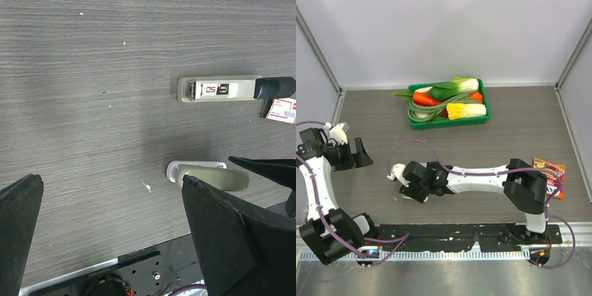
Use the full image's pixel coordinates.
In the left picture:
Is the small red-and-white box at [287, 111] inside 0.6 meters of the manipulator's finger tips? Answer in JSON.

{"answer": true}

